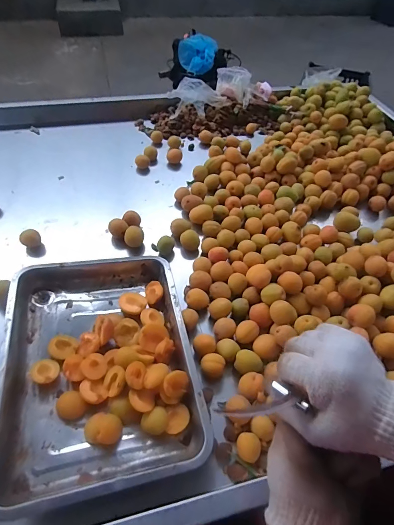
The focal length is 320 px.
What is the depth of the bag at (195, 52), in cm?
145.2
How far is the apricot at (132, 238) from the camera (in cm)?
66.4
